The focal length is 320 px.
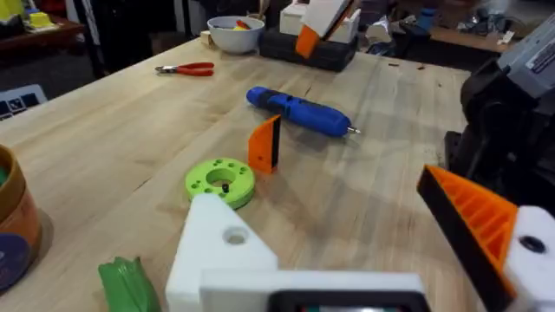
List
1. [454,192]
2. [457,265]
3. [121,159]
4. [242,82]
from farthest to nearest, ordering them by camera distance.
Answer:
[242,82], [121,159], [457,265], [454,192]

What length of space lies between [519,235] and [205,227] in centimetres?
14.0

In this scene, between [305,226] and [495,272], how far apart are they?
23.3cm

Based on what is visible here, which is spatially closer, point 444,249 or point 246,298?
point 246,298

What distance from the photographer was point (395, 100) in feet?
2.21

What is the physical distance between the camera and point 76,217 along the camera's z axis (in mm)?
370

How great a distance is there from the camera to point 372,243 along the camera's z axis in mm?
361

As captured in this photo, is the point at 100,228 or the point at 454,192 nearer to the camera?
the point at 454,192

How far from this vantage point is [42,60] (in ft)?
10.37

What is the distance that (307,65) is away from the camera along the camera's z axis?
0.81m

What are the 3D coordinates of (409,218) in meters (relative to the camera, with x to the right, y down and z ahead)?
(0.169, 0.075, 0.396)

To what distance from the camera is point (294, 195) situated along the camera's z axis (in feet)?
1.37

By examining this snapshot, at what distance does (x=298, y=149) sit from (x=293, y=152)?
1.1 cm

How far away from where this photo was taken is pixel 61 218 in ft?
1.21

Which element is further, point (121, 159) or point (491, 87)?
point (121, 159)

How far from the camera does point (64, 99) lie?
606 millimetres

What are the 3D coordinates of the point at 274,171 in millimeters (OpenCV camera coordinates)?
(-1, 17, 459)

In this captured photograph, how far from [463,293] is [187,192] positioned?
32.0 centimetres

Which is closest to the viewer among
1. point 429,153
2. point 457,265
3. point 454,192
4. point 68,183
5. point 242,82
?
point 454,192

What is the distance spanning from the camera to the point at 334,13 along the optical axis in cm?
35.6

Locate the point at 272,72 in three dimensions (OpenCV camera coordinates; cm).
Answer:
(-0.6, -21.3, 77.2)

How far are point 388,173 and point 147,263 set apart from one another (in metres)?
0.34

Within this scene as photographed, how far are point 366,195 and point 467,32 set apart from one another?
1.68 metres
